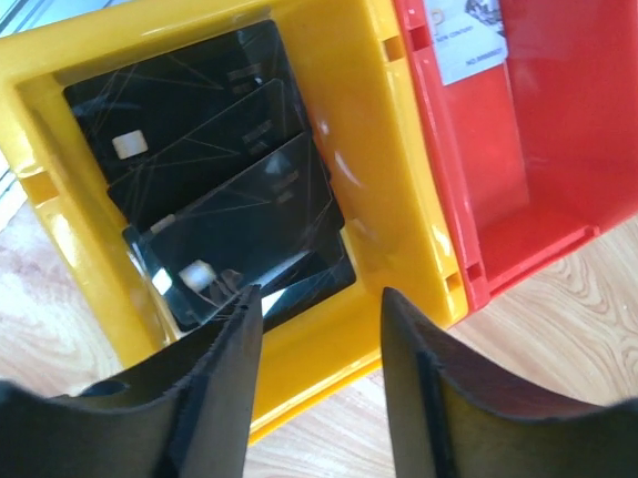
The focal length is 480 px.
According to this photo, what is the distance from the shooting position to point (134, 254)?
19.9cm

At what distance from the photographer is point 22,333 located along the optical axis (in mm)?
200

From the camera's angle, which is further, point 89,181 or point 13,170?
point 89,181

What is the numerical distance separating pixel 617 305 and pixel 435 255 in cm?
25.9

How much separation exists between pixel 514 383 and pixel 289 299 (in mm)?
169

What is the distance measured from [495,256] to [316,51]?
145mm

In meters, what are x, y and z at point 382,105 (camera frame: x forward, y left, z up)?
(0.163, -0.022, 0.045)

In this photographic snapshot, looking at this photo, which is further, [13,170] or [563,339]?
[563,339]

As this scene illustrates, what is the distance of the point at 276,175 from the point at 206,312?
7.0 cm

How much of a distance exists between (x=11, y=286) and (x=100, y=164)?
0.207ft

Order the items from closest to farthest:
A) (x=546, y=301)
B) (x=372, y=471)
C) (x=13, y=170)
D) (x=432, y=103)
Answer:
(x=13, y=170), (x=432, y=103), (x=372, y=471), (x=546, y=301)

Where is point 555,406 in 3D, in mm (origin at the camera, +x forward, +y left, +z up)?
(63, -31, -22)

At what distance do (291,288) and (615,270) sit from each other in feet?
0.84

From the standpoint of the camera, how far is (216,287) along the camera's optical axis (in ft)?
0.72

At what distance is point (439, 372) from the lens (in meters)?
0.08

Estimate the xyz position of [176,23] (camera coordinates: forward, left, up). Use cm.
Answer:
(12.7, 3.8, 5.7)

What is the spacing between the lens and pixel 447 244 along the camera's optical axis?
0.18 meters

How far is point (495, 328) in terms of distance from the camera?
31.1cm

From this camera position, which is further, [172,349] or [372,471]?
[372,471]

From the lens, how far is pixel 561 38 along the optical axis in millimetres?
230

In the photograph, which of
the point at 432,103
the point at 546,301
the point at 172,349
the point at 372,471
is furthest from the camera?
the point at 546,301

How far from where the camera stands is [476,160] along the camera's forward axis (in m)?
0.27

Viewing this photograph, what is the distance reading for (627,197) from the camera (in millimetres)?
233
